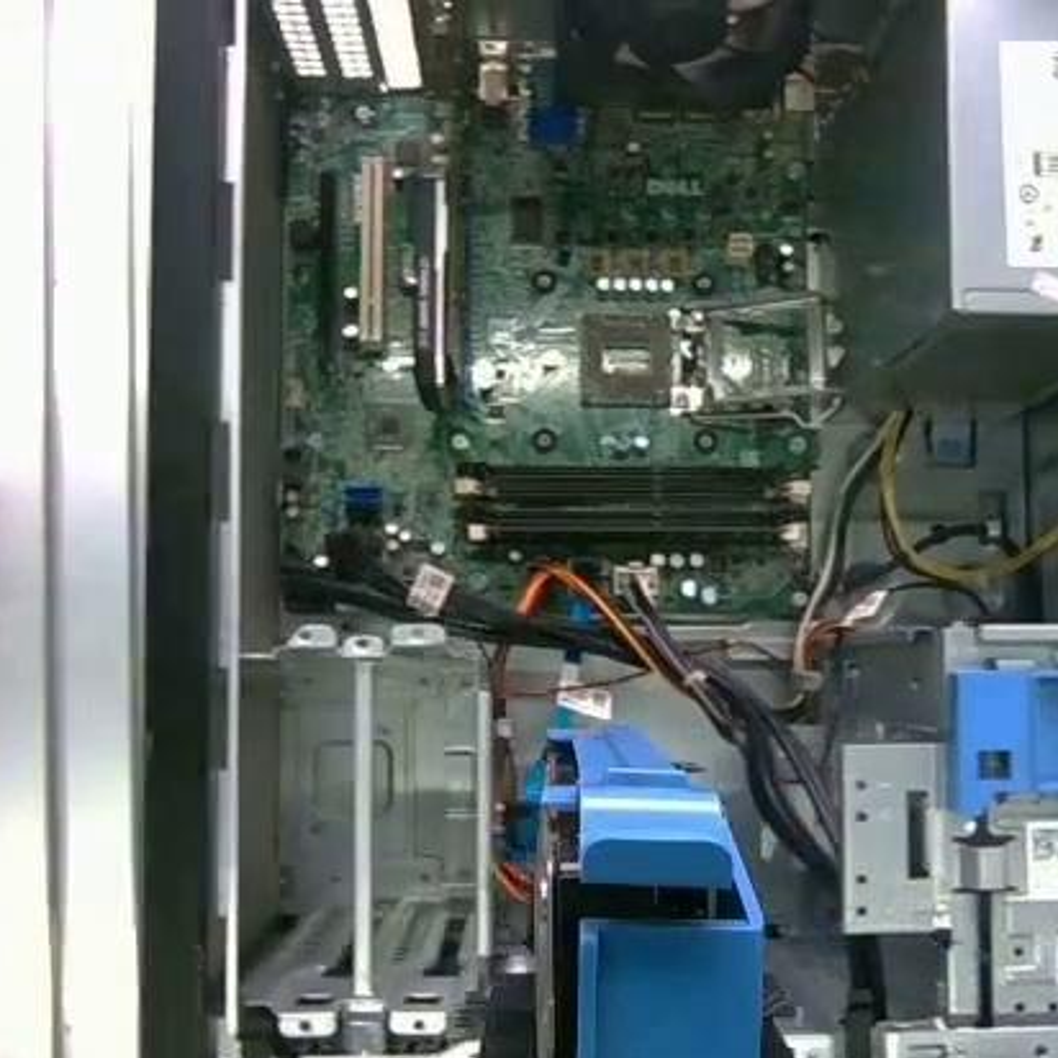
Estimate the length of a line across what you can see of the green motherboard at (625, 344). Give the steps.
Actual size ≈ 24.8 cm
Edge pixels: (285, 336), (832, 349)
Size in pixels = √((832 - 285)² + (349 - 336)²) = 547 px
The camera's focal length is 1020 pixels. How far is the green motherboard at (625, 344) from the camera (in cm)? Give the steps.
Distance = focal length · actual size / size in pixels = 1020 · 24.8 / 547 = 46.2 cm
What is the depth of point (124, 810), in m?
0.48
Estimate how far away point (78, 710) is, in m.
0.48
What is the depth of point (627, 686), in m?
0.46
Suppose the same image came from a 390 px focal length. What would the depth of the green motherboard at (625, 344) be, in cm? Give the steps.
Distance = focal length · actual size / size in pixels = 390 · 24.8 / 547 = 17.7 cm
